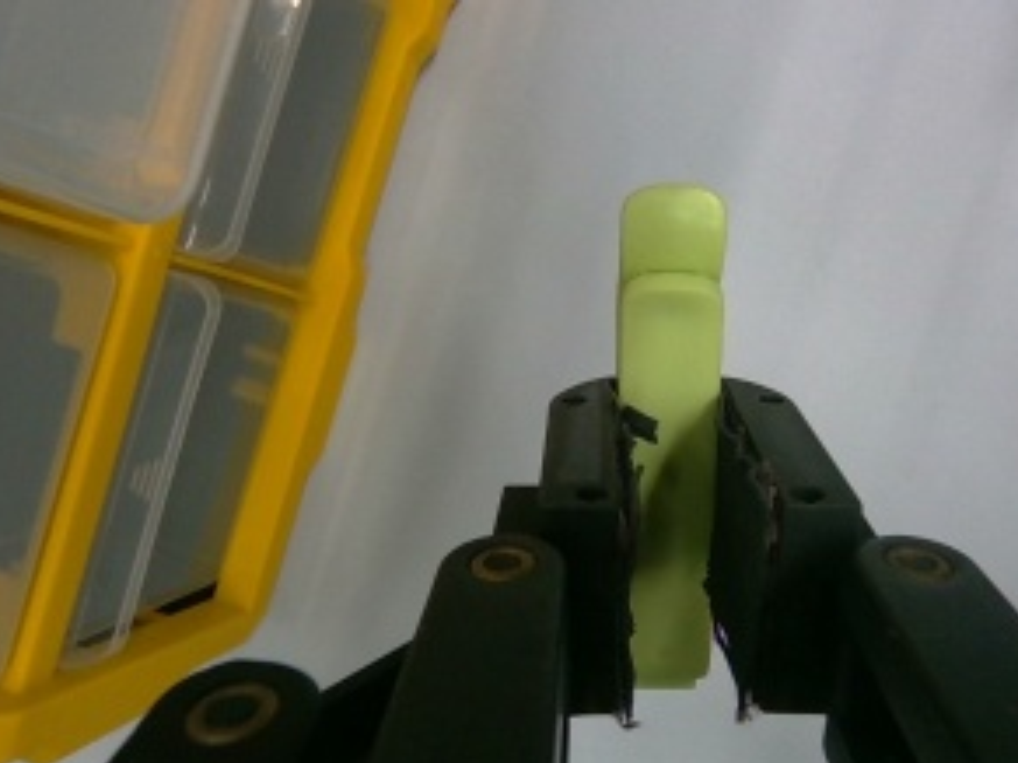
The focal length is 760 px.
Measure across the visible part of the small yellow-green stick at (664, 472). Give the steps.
Physical size: about 6.0 cm
Opposite edges: (657, 688), (674, 187)
Size in pixels = sqrt((674 - 657)^2 + (688 - 187)^2) = 501 px
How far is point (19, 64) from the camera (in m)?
0.16
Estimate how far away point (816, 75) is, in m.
0.29
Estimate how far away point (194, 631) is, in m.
0.27
